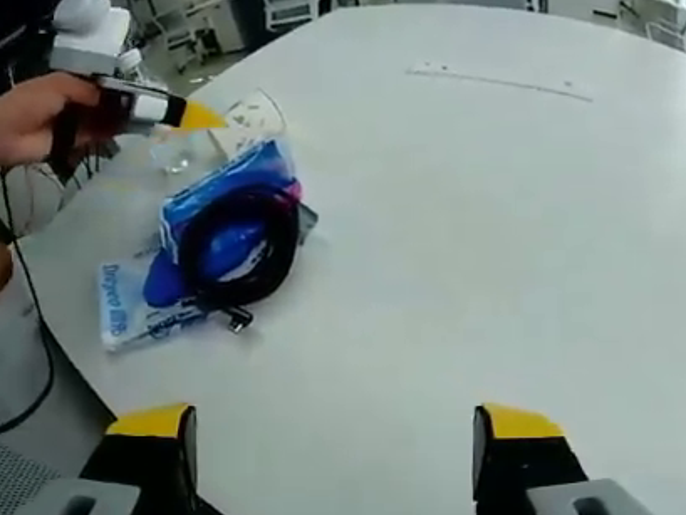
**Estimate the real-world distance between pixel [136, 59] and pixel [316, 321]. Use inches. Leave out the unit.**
14.5

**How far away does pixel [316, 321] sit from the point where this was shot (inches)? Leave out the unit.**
9.6

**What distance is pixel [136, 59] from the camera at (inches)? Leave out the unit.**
12.6

